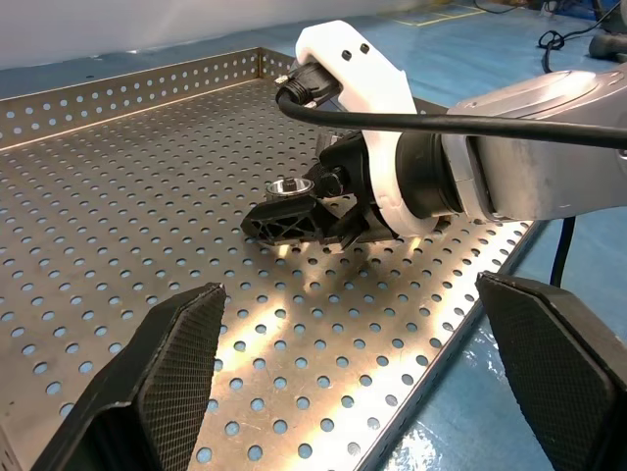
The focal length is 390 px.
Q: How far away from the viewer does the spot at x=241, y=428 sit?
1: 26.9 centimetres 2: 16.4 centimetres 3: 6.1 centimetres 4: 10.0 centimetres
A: 2
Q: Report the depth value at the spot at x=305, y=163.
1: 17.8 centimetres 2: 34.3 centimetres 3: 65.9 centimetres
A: 2
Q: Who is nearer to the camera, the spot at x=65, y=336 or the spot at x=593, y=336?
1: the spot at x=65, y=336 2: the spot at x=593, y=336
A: 2
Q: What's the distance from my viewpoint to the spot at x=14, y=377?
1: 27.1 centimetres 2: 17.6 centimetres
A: 2
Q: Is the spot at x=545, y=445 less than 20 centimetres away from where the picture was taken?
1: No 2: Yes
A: 2
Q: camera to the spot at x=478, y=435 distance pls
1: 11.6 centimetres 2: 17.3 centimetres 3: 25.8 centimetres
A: 2
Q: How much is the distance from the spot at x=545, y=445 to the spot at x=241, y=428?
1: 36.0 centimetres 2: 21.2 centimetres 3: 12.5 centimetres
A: 3
